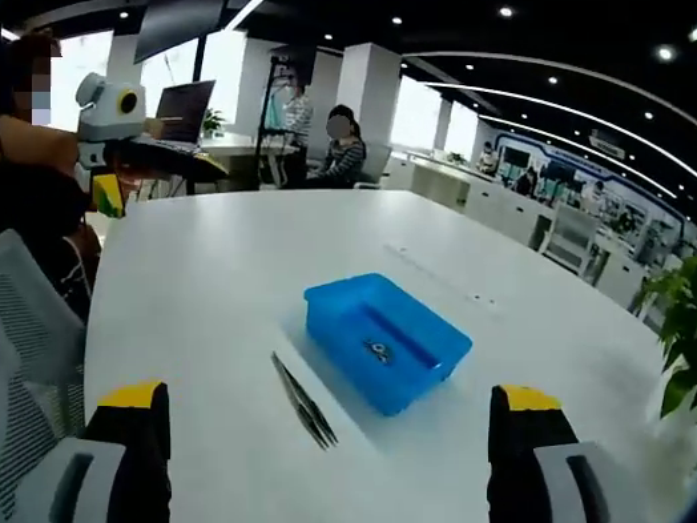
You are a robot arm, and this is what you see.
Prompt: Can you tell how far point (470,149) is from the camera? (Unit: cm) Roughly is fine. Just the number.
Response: 563

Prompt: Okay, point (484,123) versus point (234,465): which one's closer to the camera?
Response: point (234,465)

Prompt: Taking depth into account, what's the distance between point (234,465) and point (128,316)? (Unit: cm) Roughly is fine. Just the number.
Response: 24

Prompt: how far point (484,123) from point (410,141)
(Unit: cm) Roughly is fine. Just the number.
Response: 215

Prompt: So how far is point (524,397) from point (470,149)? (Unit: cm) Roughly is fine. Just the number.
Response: 671

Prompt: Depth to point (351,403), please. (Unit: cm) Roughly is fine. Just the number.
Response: 25

